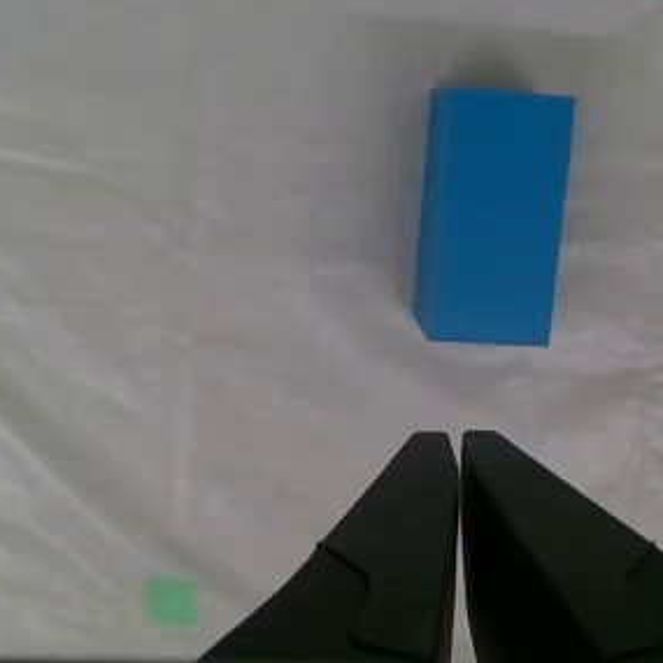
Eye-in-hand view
- Could a parallel gripper set to 1 inch close around the blue block at (498, 143)?
- no
- How long do you think the blue block at (498, 143) is?
- 3 inches
- please estimate depth for the blue block at (498, 143)
- 11 inches
